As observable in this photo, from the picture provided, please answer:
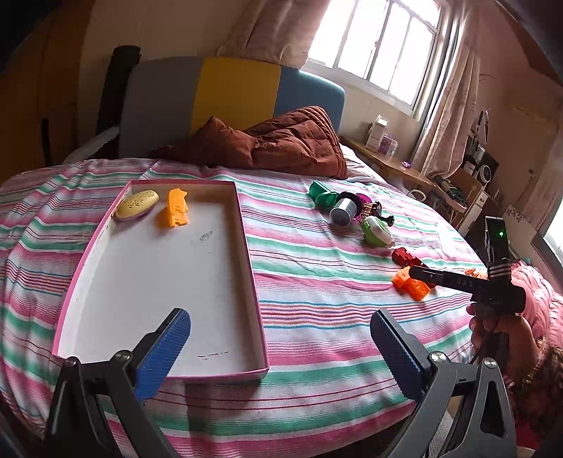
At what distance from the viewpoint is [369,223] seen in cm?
35.7

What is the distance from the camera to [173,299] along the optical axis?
0.634 ft

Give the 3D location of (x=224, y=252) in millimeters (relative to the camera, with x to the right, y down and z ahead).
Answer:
(-67, 7, 260)

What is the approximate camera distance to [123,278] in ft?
0.629

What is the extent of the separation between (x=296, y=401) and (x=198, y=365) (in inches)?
3.48

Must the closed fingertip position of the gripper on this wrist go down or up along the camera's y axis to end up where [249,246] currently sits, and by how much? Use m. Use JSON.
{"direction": "up", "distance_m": 0.035}

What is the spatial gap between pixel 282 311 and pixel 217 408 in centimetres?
11.8

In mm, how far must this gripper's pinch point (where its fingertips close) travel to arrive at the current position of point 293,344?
85

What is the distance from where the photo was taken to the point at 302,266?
283 mm

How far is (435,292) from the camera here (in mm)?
311

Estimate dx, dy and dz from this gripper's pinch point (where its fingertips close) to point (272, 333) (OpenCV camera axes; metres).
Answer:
(-0.006, 0.048, 0.065)

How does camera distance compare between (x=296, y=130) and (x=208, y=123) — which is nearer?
(x=208, y=123)

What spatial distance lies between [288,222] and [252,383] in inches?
10.15

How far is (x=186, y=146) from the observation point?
41.3 centimetres

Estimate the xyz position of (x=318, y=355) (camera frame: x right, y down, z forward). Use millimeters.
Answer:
(38, 104, 186)

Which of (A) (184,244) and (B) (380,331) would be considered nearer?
(B) (380,331)

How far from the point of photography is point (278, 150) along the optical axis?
0.482 meters

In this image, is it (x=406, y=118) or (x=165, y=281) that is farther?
(x=406, y=118)

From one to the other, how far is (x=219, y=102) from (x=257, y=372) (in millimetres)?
1022

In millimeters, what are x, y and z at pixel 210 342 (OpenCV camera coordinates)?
(-61, 85, 171)

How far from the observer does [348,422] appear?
14.0cm

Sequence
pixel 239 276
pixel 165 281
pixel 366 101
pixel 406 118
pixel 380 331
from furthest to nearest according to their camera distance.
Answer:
pixel 406 118, pixel 366 101, pixel 239 276, pixel 165 281, pixel 380 331

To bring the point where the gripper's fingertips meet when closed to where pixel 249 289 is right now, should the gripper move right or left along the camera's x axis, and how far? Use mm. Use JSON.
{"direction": "left", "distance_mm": 29}

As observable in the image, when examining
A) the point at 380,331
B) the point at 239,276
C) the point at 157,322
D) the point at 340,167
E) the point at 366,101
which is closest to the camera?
the point at 380,331

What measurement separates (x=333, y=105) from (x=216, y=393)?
47.68 inches

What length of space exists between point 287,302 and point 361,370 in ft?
0.356

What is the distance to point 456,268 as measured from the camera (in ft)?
1.362
